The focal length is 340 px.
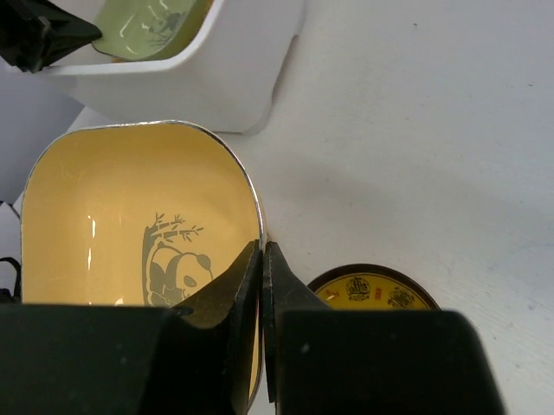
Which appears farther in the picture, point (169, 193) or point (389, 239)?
point (389, 239)

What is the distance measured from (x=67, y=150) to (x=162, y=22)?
1.139ft

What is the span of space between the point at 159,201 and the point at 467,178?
28.7 cm

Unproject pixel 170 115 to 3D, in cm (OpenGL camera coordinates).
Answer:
(-13.5, 12.3, -42.5)

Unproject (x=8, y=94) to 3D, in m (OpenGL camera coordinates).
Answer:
(-0.466, 0.205, -0.581)

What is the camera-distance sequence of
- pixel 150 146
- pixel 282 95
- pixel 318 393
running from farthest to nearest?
pixel 282 95, pixel 150 146, pixel 318 393

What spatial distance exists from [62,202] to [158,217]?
55mm

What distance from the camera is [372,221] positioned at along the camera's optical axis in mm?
350

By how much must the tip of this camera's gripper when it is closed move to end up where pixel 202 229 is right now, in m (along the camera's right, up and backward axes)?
(-0.033, 0.008, -0.030)

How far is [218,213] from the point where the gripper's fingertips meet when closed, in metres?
0.039

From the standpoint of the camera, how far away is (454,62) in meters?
0.373

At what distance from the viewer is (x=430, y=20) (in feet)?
1.324

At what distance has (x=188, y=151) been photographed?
0.170m

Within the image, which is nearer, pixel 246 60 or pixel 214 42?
pixel 214 42

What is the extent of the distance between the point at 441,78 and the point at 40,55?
1.434 feet

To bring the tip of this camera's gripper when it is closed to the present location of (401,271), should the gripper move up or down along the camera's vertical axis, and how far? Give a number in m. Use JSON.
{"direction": "down", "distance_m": 0.040}

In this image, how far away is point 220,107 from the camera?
37.3cm

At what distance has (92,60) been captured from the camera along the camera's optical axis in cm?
51.9

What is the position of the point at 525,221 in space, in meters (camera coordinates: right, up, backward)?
(0.219, -0.008, -0.296)

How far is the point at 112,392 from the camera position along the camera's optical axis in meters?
0.029

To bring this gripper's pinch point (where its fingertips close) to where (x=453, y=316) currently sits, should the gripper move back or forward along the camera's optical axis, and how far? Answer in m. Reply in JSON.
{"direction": "back", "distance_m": 0.114}

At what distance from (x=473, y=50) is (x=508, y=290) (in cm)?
26.1

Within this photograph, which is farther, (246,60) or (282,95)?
(282,95)

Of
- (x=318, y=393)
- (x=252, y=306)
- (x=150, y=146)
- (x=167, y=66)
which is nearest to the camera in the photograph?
(x=318, y=393)

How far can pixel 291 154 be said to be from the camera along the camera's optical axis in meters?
0.419

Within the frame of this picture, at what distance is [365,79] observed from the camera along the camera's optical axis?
41.3 centimetres

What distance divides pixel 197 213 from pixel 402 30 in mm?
380
